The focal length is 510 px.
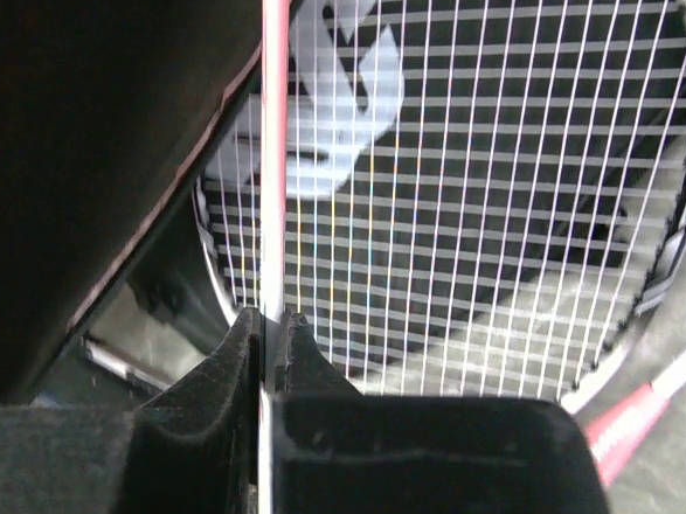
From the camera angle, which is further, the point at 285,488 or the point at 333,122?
the point at 333,122

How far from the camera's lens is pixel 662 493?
23.0cm

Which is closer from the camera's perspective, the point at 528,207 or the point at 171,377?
the point at 528,207

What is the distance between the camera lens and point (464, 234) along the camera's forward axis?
21.8 cm

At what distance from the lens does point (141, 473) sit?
35mm

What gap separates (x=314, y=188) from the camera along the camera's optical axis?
0.765 feet

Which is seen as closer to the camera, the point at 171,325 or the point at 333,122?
the point at 333,122

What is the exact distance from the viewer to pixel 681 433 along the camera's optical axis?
0.221 m

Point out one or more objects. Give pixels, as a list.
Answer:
- white racket strings (496,215)

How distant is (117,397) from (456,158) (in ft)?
0.832

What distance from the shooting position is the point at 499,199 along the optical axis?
0.211m

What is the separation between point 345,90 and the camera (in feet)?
0.719

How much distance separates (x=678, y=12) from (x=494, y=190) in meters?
0.080

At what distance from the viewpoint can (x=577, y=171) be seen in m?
0.199

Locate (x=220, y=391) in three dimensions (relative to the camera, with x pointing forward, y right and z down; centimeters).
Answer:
(8.3, -2.1, 2.3)

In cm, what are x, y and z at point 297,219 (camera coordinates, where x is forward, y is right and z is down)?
(23.8, -2.2, -1.8)

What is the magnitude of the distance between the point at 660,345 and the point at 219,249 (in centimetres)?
19.4

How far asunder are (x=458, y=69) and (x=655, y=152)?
0.250 ft
